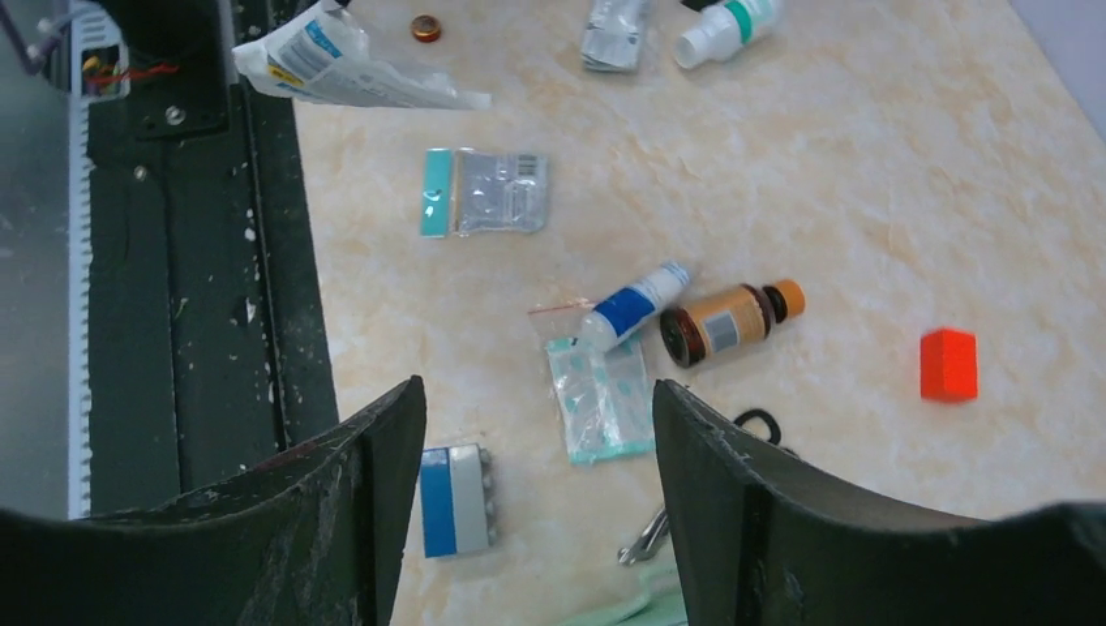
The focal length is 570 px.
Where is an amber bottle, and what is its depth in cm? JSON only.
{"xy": [731, 322], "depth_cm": 38.3}
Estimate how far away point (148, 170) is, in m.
0.433
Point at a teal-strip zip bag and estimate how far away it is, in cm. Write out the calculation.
Position in the image: (487, 192)
Edges: (423, 193), (547, 193)
Span in the image = 547 - 423 = 124 px
True span ≈ 9.8 cm
Distance from the camera = focal length * true span / span in the image = 570 * 9.8 / 124 = 45.0 cm
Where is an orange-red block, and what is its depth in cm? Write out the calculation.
Position in the image: (947, 364)
Edges: (949, 327), (949, 402)
Span in the image = 402 - 327 = 75 px
True span ≈ 5.4 cm
Distance from the camera = focal length * true span / span in the image = 570 * 5.4 / 75 = 41.0 cm
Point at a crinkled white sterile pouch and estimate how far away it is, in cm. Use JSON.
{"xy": [339, 67], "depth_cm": 24.8}
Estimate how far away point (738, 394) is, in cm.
41.1
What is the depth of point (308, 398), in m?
0.395
